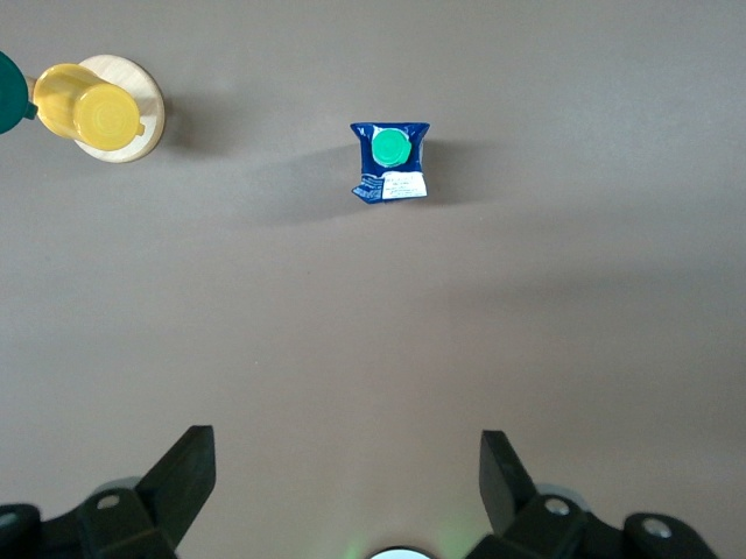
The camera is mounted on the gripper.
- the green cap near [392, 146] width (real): 34 mm.
